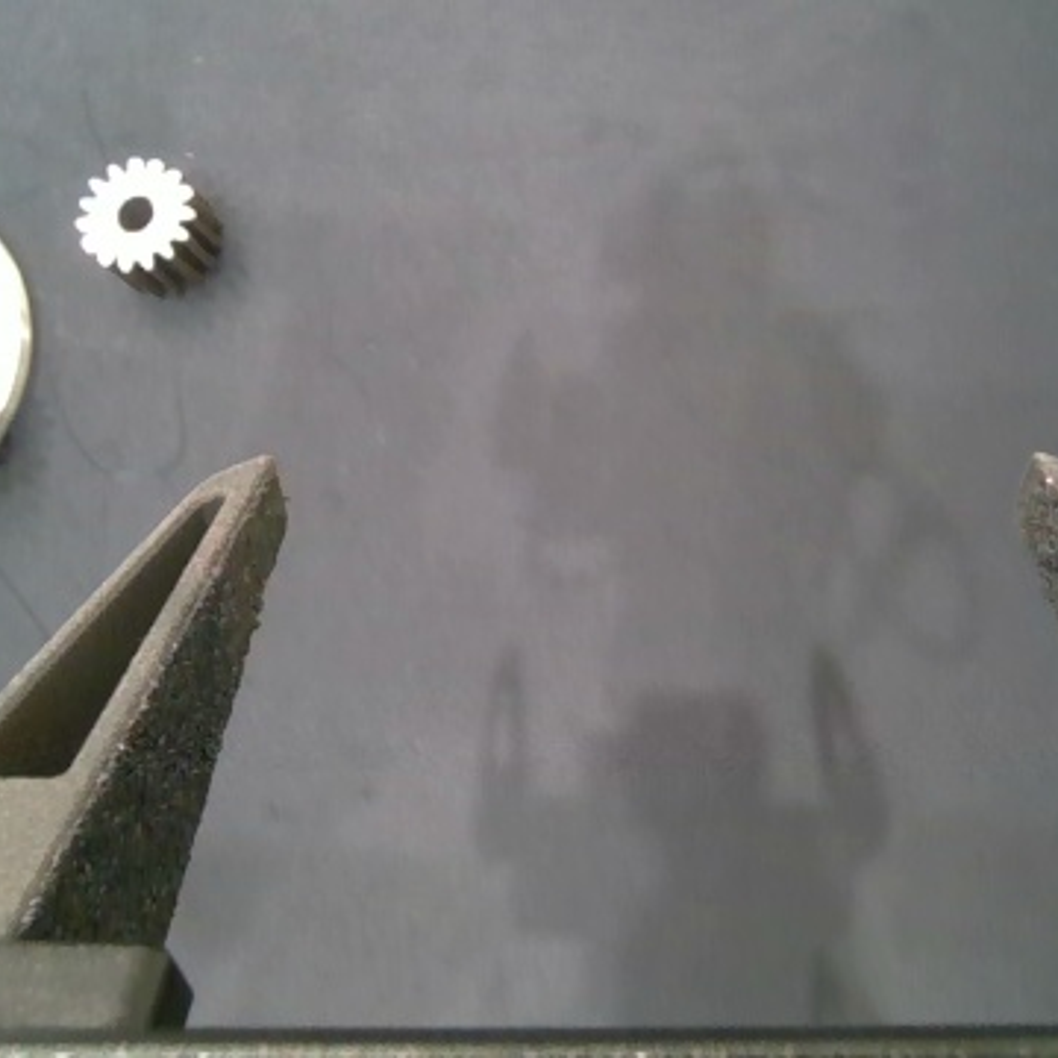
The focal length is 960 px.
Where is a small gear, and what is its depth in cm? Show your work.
Location: (148, 221)
Endpoints: (107, 268), (191, 185)
Apparent span = √((191 - 107)² + (268 - 185)²) = 118 px
Actual span ≈ 4.1 cm
Depth = focal length · actual span / apparent span = 960 · 4.1 / 118 = 33.4 cm
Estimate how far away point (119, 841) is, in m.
0.08
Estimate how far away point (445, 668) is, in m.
0.33
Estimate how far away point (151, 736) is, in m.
0.09
